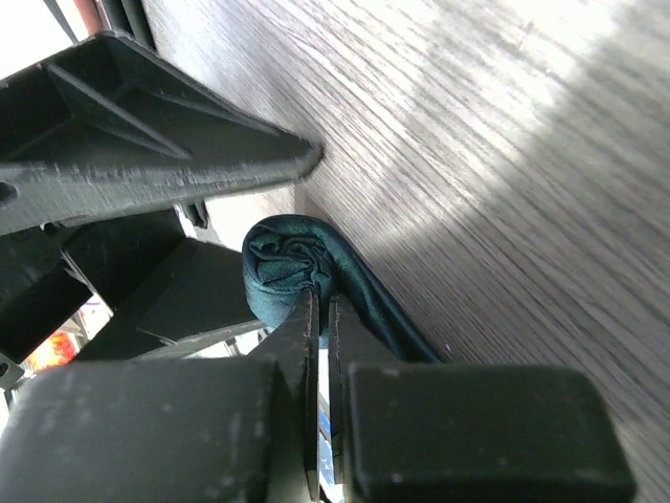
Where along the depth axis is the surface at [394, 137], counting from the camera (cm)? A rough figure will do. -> Maybe 9 centimetres.
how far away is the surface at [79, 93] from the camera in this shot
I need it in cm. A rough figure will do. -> About 12 centimetres.
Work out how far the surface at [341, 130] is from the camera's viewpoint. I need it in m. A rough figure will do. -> Somewhere near 0.11 metres.
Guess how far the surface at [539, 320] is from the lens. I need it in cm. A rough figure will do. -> Estimated at 8 centimetres.
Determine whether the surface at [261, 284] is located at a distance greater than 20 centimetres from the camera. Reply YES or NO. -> NO
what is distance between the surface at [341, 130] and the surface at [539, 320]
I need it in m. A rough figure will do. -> It's about 0.07 metres.
